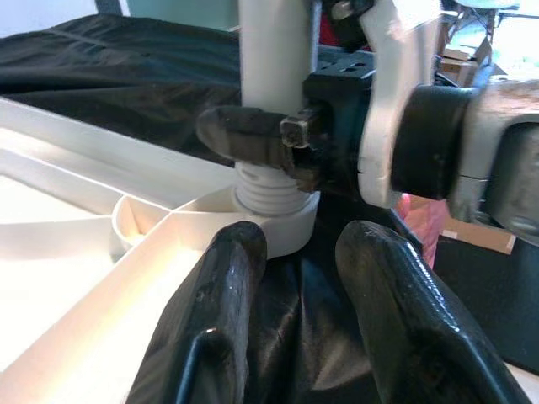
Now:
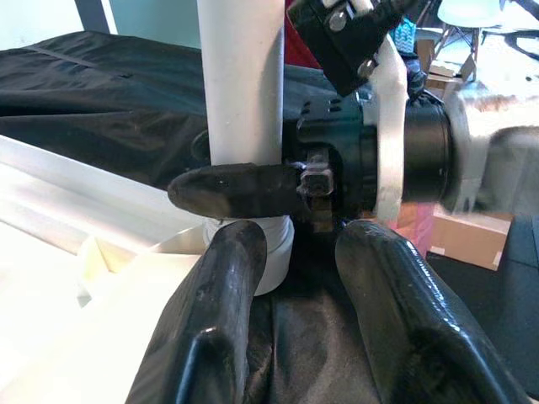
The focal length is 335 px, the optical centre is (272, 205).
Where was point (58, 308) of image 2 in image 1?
[94, 265]
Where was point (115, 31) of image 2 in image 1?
[128, 13]
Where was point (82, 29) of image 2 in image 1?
[95, 12]
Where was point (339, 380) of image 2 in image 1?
hidden
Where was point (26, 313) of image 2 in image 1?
[65, 270]
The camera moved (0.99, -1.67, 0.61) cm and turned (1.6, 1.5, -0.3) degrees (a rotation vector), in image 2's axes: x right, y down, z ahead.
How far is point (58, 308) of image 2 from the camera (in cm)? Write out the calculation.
Same point in image 1: (94, 265)
Lens distortion: small
Without the rotation = (94, 265) rotated by (-1.6, -1.5, 0.3) degrees = (81, 275)
Shift in y = 275 - 308 = -33 px
Pixels from centre = 275 - 205 = 70 px
Depth = (focal length · move down - pixels from centre · move ahead) / shift = (335 · (-1.67) - 70 · 0.61) / (-33) = (-559.45 - 42.7) / (-33) = -602.15 / (-33) = 18.2 cm
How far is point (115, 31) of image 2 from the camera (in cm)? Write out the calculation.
Same point in image 1: (128, 13)
Lens distortion: too large to triangulate
Estimated depth ≈ 73.9 cm
